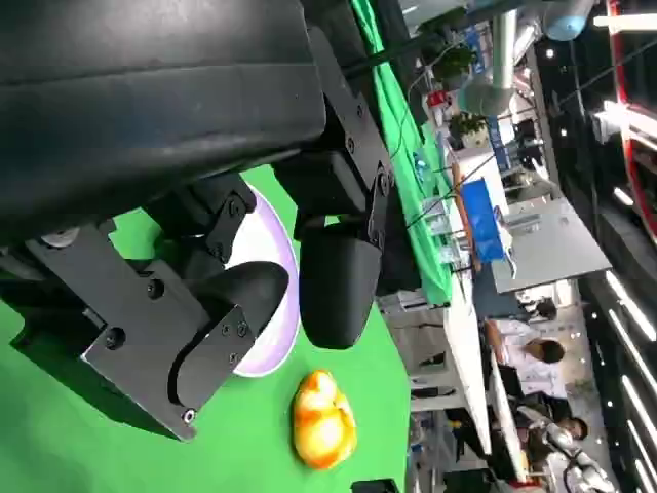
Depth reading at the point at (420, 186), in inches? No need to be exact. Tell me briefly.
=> Close to 41 inches.
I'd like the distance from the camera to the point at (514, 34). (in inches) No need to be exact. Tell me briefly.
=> About 53 inches from the camera.
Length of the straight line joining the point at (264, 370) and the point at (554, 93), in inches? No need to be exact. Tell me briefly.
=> 205 inches or so.
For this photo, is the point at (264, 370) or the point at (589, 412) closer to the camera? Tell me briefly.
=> Going with the point at (264, 370).
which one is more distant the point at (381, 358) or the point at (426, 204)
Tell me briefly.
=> The point at (426, 204), by depth.
